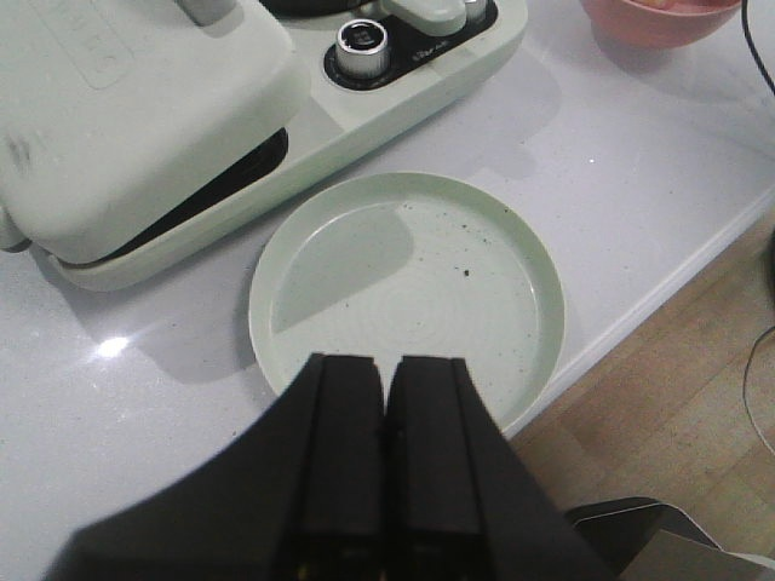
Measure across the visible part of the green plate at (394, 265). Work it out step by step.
True size ≈ 18.4 cm
Edges: (257, 267), (563, 317)
Size in the image = √((563 - 257)² + (317 - 267)²) = 310 px
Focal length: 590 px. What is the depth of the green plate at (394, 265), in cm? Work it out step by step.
Distance = focal length × true size / size in the image = 590 × 18.4 / 310 = 35.0 cm
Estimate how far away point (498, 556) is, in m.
0.066
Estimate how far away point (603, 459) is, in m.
1.068
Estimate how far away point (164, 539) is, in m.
0.063
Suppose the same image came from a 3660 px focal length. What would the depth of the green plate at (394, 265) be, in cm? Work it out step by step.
Distance = focal length × true size / size in the image = 3660 × 18.4 / 310 = 217.2 cm
